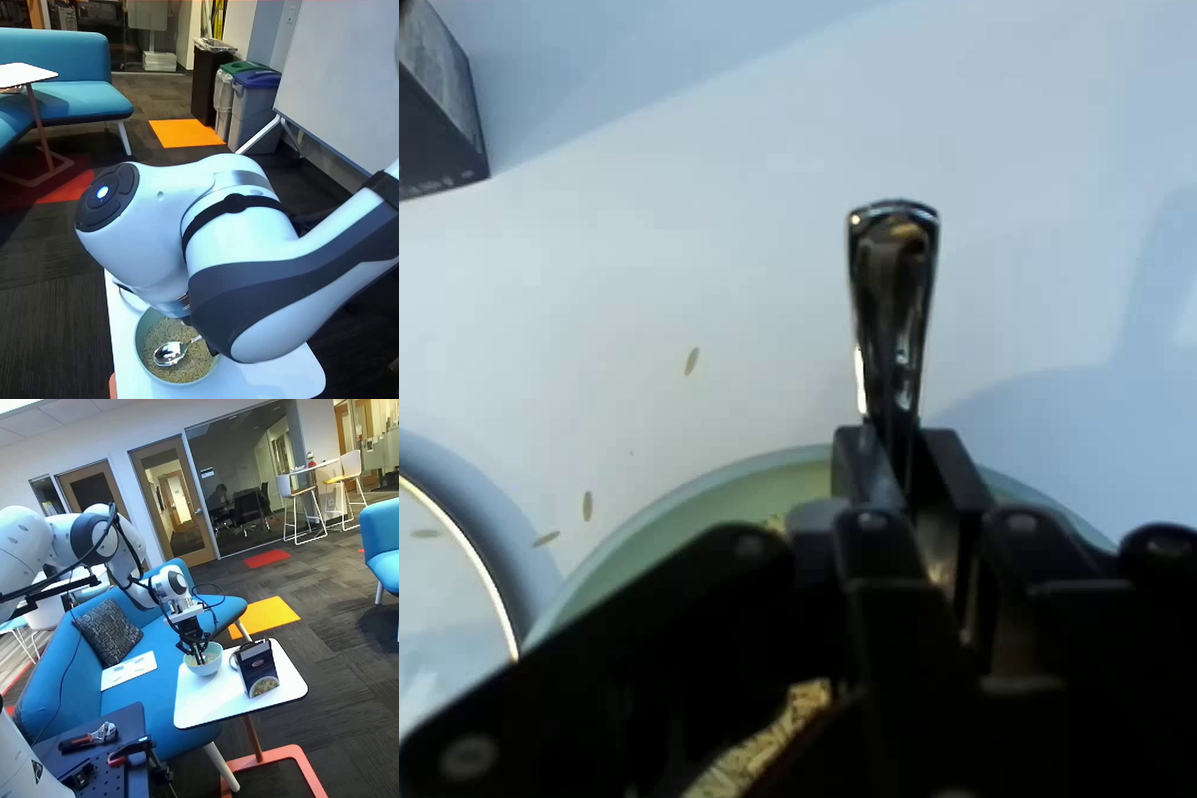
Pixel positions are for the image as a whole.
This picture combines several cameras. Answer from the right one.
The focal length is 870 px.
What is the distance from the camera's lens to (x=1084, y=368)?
0.255 meters

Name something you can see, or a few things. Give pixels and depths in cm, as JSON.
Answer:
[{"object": "silver spoon", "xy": [891, 302], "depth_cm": 15.8}]

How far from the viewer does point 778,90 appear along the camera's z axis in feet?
0.871

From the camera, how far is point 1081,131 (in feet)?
0.871

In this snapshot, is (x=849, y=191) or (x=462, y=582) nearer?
(x=462, y=582)

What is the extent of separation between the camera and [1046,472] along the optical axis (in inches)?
9.88

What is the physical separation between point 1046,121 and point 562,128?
5.79 inches

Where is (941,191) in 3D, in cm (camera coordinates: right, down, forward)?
(4.2, -6.2, 26.2)

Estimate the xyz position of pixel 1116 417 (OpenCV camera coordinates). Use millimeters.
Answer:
(90, 5, 254)

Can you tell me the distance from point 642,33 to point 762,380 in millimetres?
116

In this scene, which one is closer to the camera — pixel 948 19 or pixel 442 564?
pixel 442 564

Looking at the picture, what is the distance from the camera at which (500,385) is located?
251 millimetres

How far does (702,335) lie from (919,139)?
89mm

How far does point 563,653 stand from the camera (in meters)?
0.097

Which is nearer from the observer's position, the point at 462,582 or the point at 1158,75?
the point at 462,582

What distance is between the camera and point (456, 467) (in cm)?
24.7

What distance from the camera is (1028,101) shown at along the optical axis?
0.266m

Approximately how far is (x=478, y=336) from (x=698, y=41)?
11.4 centimetres
